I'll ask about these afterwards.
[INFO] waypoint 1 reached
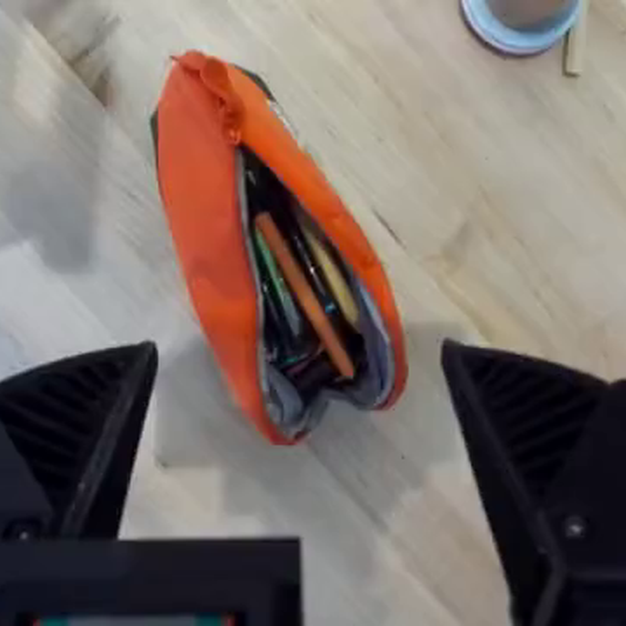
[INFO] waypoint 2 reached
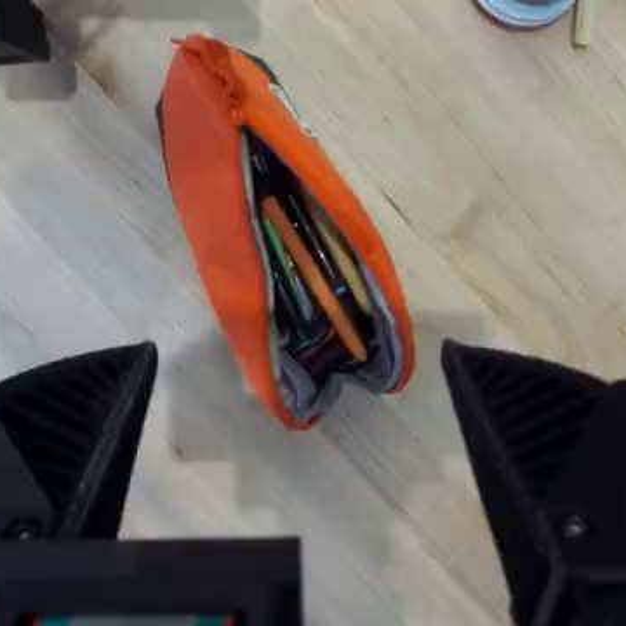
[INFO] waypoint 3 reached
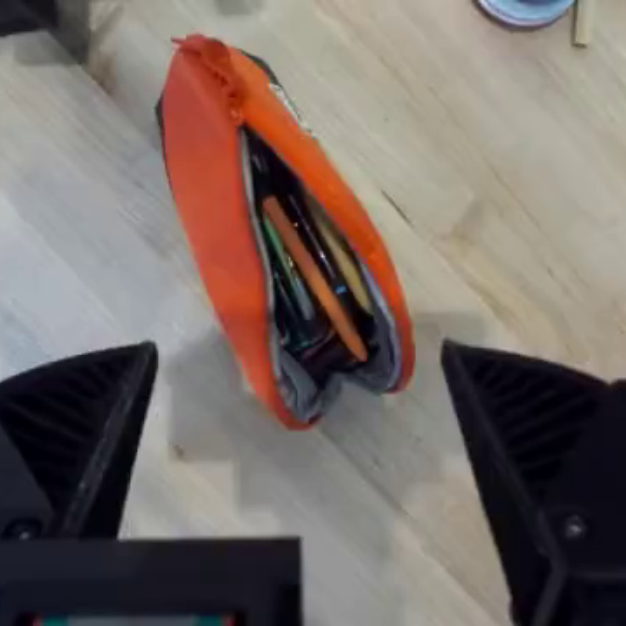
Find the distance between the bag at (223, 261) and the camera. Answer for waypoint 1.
0.332 m.
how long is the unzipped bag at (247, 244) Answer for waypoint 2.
0.213 m.
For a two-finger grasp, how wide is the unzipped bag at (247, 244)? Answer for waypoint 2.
0.095 m.
